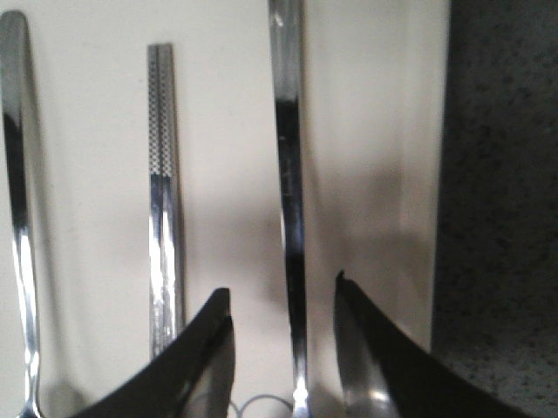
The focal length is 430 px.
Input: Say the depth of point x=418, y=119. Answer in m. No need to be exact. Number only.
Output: 0.13
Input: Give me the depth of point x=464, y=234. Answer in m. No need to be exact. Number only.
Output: 0.13
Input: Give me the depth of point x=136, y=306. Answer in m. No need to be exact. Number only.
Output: 0.16
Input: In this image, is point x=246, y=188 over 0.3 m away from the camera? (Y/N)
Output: N
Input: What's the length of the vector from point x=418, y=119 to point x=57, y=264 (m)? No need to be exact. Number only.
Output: 0.14
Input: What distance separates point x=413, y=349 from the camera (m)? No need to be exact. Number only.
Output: 0.08
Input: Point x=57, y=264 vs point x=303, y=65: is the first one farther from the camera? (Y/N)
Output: Y
